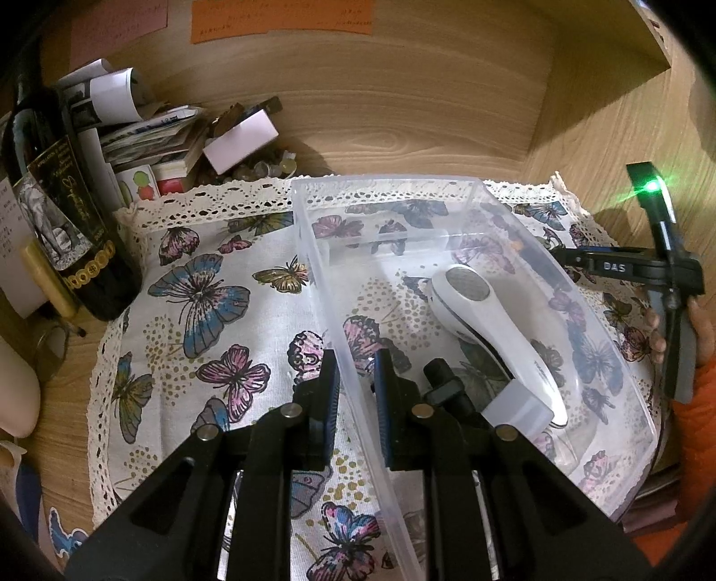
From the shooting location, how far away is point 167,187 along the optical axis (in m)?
0.191

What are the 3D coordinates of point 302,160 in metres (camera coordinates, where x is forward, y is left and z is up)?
(0.318, 0.070, 0.165)

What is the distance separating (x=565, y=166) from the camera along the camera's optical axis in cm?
31.4

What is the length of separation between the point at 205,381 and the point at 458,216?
0.794ft

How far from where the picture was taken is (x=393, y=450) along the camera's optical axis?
0.216 feet

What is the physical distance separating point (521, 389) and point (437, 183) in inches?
6.46

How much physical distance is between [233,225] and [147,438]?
19.3 cm

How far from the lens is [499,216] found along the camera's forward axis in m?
0.194

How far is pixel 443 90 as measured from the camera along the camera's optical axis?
0.941 feet

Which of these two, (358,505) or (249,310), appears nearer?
(358,505)

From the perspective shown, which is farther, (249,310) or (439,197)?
(439,197)

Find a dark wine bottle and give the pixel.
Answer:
[58, 215]

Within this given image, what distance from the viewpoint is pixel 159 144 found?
0.510ft

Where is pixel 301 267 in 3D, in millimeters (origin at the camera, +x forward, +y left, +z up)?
(223, 46, 18)

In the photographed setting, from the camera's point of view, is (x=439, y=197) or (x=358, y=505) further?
(x=439, y=197)

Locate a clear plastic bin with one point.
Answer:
(313, 233)

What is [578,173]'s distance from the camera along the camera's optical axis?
293 mm

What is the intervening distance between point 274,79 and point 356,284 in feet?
0.819

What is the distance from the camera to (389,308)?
0.669ft
